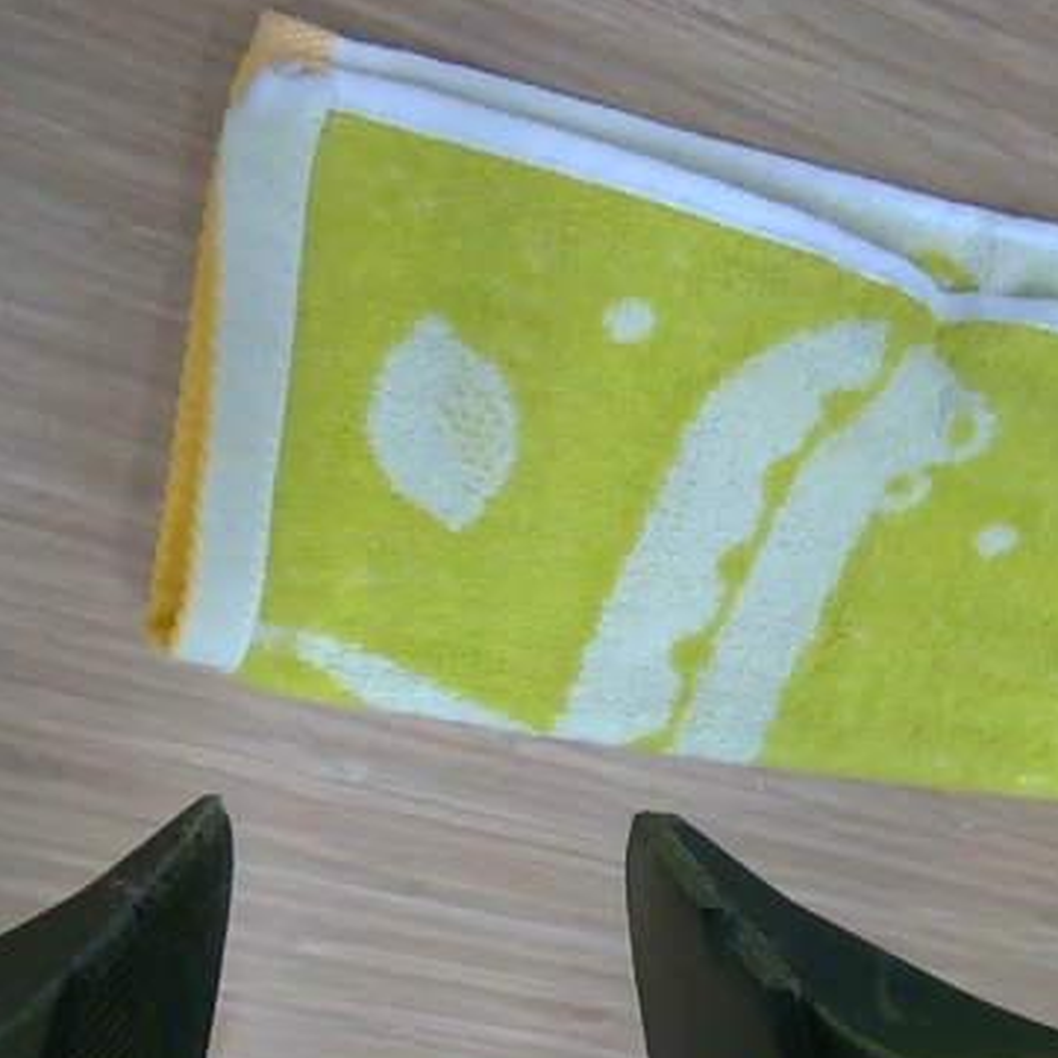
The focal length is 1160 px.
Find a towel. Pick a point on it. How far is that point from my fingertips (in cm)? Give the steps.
Where the fingertips would meet: at (438, 821), depth ≈ 14.9 cm
Towel: at (601, 424), depth ≈ 23.1 cm
Forward = object depth - fingertip depth = 23.1 - 14.9 = 8.2 cm
Right of the fingertips ≈ 3.1 cm
Down from the fingertips ≈ -6.9 cm
Straight-line distance = sqrt(forward^2 + right^2 + down^2) = sqrt(8.2^2 + 3.1^2 + (-6.9)^2) = 11.2 cm
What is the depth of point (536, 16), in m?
0.199
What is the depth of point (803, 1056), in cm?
7.6
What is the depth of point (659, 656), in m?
0.256
